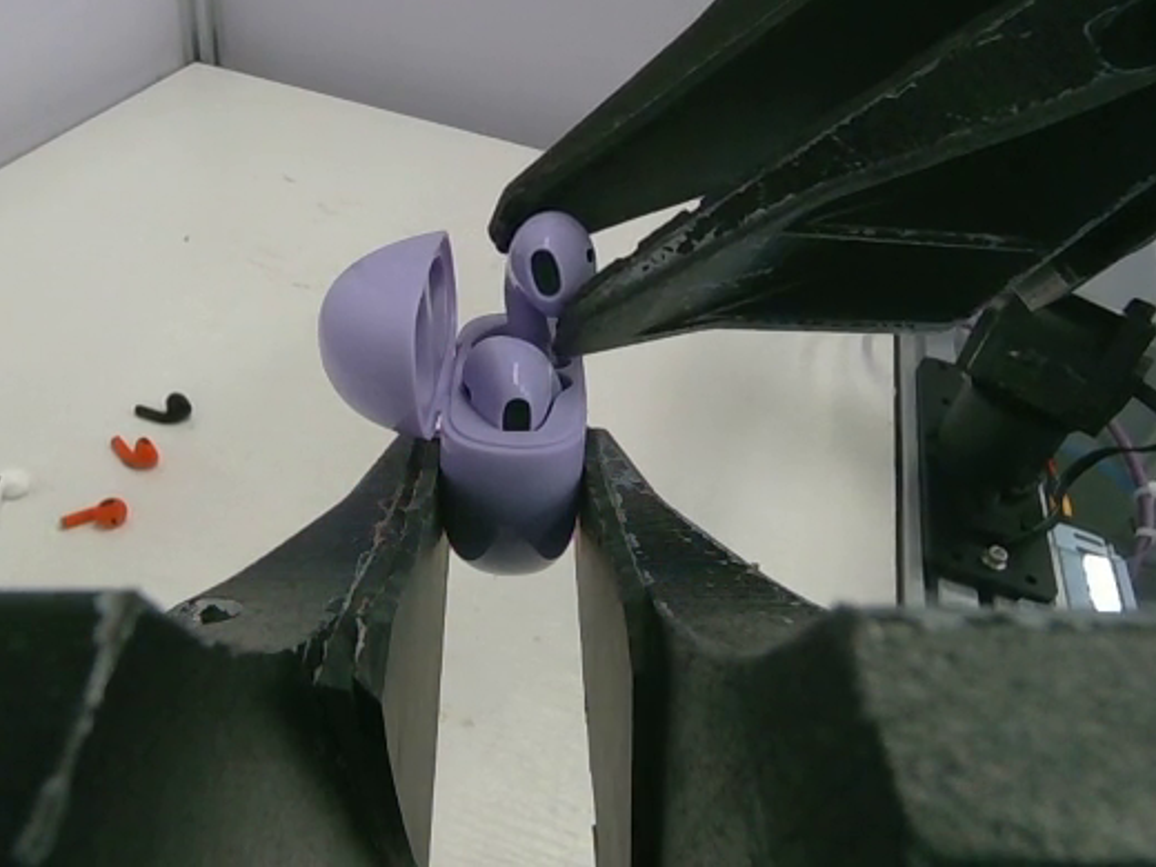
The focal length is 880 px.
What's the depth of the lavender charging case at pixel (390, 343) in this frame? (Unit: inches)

roughly 5 inches

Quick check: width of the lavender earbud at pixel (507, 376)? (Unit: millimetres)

roughly 14 millimetres

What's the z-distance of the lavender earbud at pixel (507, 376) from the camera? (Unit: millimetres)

roughly 121 millimetres

